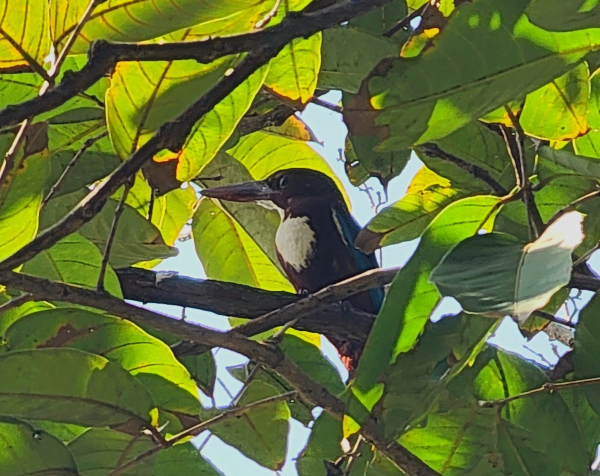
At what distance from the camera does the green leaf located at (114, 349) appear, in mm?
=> It's about 911 mm away.
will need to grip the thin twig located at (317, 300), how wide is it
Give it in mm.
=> Best guess: 10 mm.
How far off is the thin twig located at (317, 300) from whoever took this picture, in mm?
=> 967 mm, roughly.
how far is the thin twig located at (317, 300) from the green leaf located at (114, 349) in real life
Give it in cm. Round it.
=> Looks like 16 cm.
